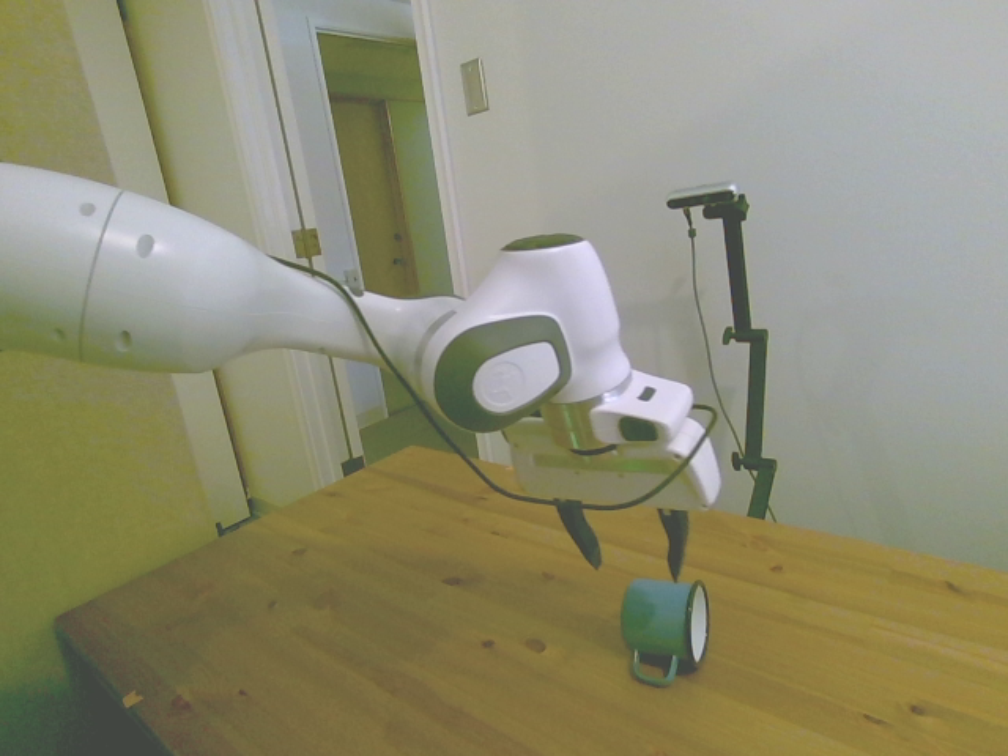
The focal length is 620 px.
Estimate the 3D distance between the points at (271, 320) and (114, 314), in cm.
12.0
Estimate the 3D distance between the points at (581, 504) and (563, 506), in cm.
1.9
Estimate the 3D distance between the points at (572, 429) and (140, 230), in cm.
34.2
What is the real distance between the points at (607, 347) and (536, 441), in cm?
13.3
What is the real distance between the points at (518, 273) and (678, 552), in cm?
30.8
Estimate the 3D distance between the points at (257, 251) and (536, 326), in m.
0.202
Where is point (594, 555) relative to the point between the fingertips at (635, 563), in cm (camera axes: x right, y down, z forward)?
-4.0, -0.4, 1.4
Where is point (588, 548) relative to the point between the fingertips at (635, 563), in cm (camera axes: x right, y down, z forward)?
-4.7, -1.2, 0.9
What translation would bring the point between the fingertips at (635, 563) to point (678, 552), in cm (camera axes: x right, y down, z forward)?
3.0, -2.4, -4.6
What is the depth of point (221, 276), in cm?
37.1
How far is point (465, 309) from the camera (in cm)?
47.6
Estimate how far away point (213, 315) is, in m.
0.371
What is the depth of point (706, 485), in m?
0.516
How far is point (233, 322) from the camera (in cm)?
38.7
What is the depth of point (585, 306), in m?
0.485
